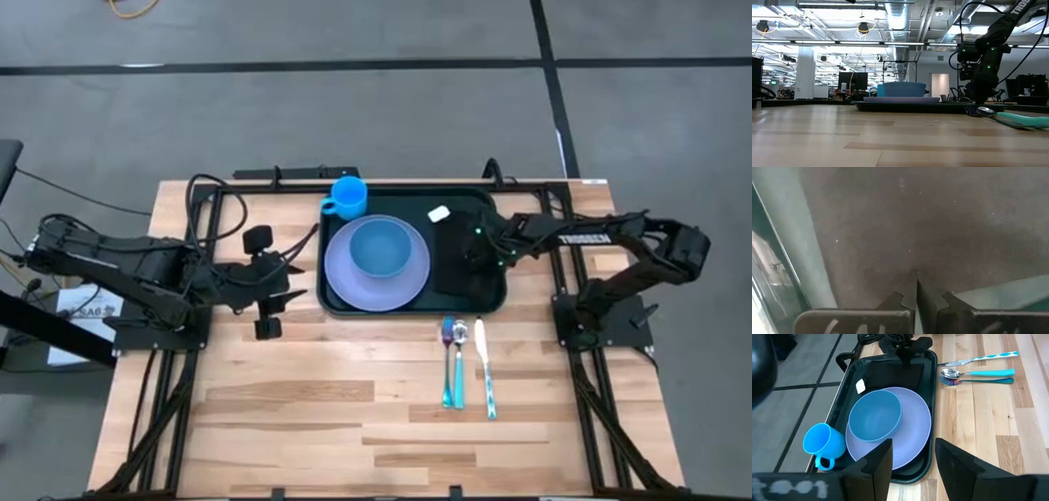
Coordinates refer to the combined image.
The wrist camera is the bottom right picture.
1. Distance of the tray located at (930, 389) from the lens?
46.5 centimetres
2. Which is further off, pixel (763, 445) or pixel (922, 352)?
Pixel (763, 445)
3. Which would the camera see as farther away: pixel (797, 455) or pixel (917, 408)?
Pixel (797, 455)
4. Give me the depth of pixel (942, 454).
9.0 centimetres
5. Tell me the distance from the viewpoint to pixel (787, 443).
173.7 centimetres
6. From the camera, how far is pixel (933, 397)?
43.6 centimetres
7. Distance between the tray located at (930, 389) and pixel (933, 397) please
4.1 centimetres
